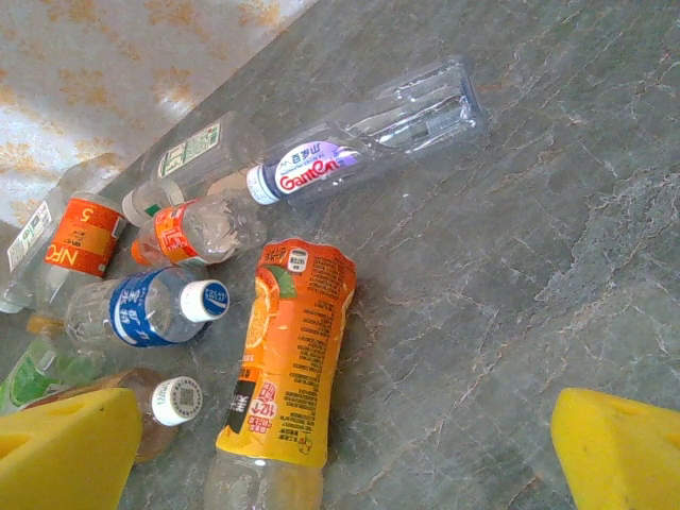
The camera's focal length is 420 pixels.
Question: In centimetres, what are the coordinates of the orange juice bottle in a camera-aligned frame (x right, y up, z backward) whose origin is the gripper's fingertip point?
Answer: [-3.7, -6.4, -11.6]

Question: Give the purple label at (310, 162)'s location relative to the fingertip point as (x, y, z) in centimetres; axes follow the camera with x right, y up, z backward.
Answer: [-2.4, 9.8, -19.7]

